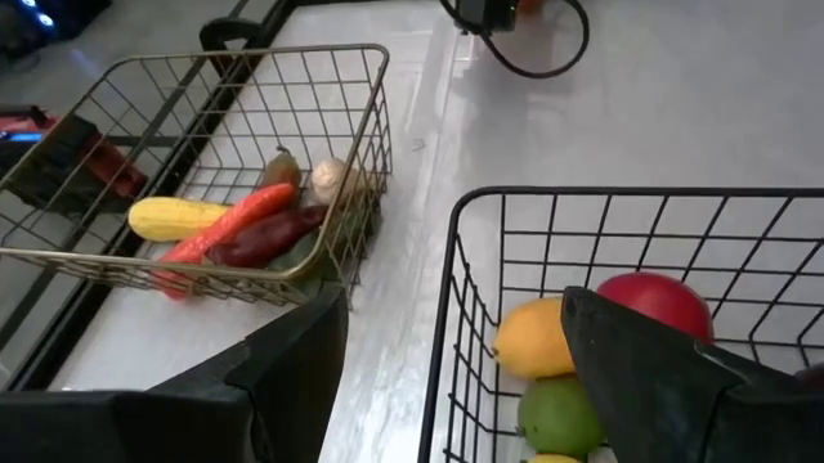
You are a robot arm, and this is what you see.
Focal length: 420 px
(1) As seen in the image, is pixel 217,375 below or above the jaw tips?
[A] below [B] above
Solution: A
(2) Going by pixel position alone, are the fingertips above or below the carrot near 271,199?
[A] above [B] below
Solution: B
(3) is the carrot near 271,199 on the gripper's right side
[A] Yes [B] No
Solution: B
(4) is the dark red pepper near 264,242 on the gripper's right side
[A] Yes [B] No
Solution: B
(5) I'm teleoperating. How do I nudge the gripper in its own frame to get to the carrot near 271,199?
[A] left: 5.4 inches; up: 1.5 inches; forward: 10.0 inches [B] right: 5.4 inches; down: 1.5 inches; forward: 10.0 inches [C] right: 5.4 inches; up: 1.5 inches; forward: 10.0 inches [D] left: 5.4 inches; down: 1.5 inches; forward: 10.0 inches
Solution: D
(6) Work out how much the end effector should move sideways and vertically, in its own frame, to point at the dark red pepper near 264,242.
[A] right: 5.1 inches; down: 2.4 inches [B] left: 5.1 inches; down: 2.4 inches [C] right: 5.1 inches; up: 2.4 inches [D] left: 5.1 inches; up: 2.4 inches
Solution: B
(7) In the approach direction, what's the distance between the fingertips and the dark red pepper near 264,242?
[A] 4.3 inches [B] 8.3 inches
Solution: B
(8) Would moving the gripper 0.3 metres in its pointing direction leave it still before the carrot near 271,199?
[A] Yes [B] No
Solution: B
